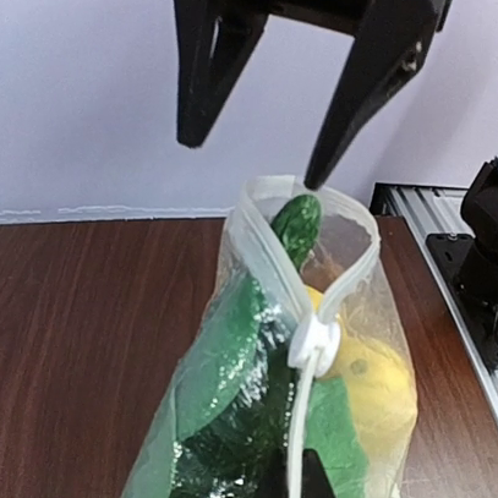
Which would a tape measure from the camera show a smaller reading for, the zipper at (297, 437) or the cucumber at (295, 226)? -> The zipper
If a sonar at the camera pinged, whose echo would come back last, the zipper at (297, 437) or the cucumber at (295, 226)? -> The cucumber
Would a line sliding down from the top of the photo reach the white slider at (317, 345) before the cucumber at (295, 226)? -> No
